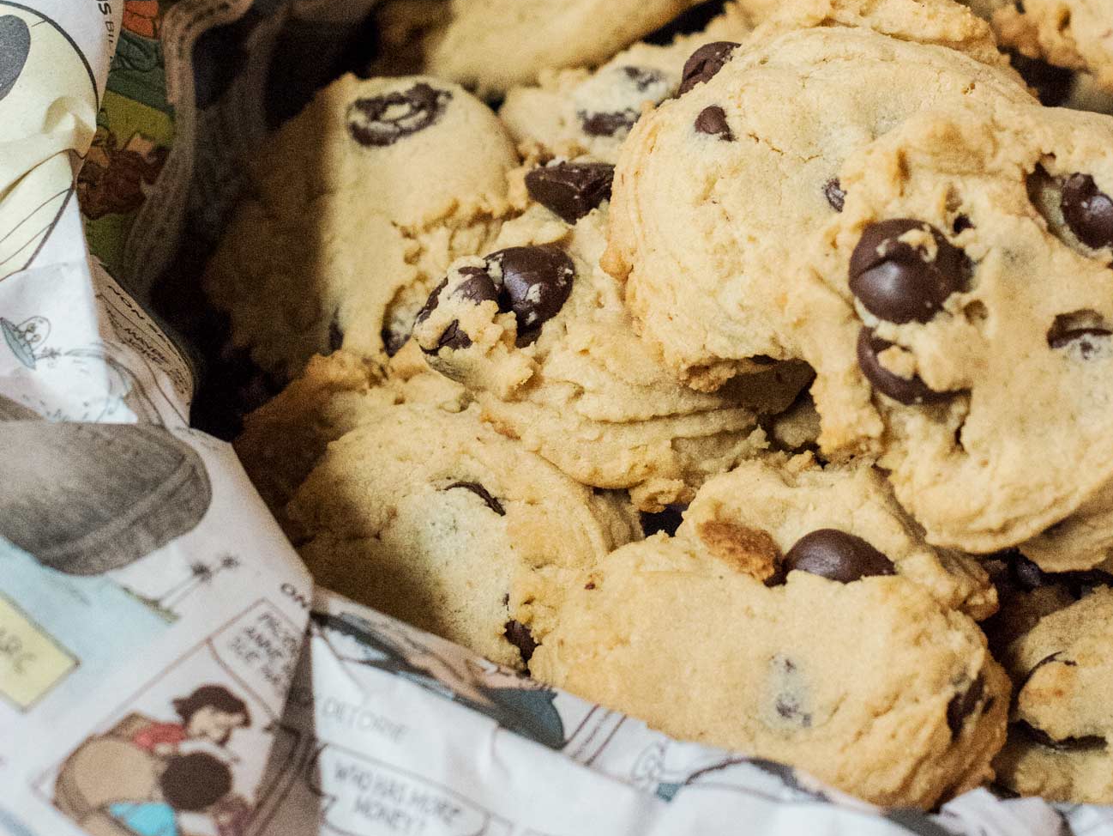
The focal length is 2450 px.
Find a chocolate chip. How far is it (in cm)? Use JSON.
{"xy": [905, 272], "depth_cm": 26.1}
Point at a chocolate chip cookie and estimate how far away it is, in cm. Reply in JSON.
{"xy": [781, 665], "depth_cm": 27.3}
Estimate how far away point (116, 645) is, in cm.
25.4
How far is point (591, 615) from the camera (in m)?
0.281
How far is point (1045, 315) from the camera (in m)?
0.269
